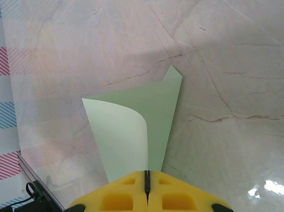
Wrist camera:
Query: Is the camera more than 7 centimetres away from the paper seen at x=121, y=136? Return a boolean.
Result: true
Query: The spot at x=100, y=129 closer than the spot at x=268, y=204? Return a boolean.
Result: false
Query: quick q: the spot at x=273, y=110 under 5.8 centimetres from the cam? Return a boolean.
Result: false
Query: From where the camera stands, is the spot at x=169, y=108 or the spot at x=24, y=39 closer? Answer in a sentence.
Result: In the comparison between the spot at x=169, y=108 and the spot at x=24, y=39, the closer to the camera is the spot at x=169, y=108.
